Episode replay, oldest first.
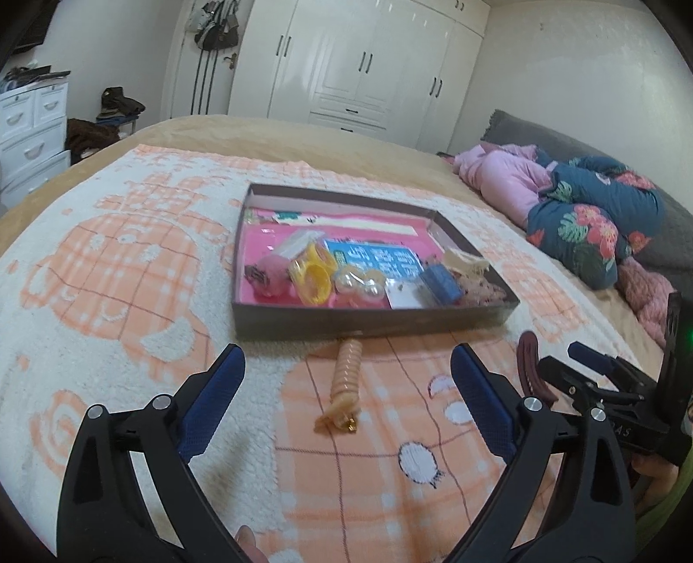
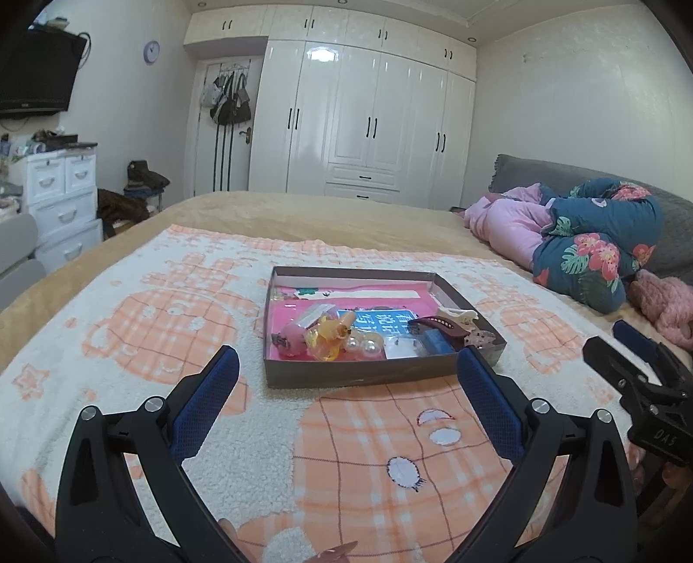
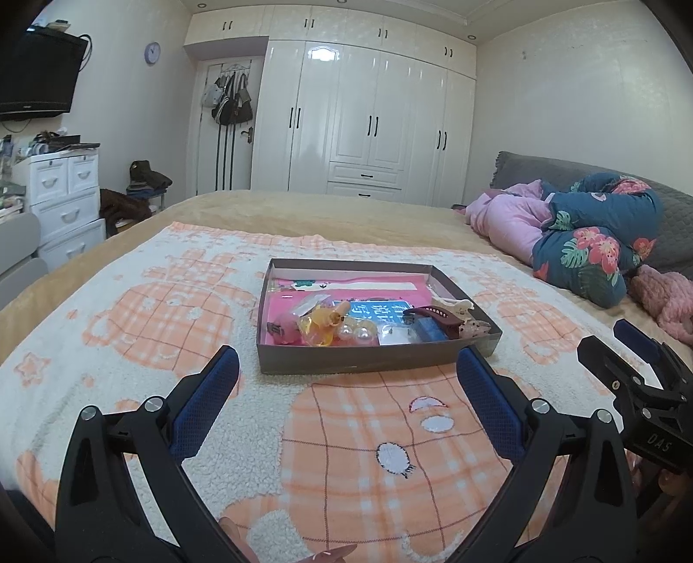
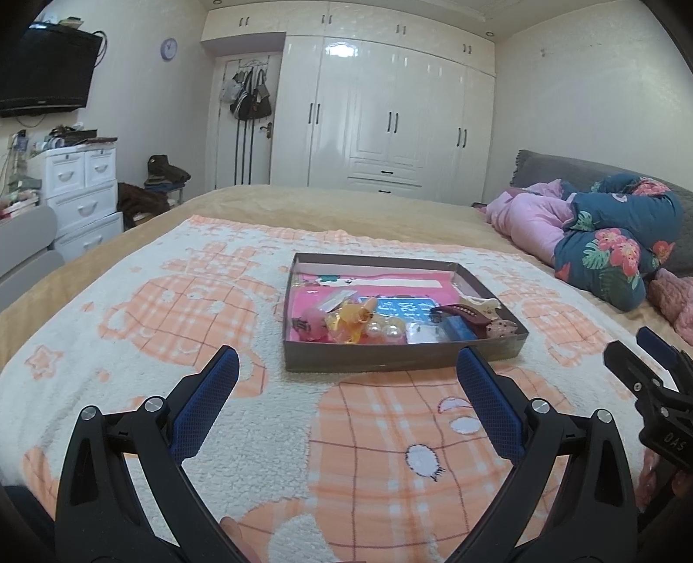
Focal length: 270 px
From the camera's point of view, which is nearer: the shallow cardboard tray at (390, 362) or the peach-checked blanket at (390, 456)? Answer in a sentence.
The peach-checked blanket sits closer.

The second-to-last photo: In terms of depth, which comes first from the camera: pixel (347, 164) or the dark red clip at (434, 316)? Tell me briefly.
Looks like the dark red clip at (434, 316).

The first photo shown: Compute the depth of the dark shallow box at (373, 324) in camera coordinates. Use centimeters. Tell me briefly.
Roughly 20.8 cm.

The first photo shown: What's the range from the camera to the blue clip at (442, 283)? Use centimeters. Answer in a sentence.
It's 25.2 cm away.

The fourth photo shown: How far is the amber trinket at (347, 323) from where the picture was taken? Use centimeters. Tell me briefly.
Estimated at 28.6 cm.

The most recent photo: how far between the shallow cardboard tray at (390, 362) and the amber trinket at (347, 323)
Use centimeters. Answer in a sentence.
I get 6.3 cm.

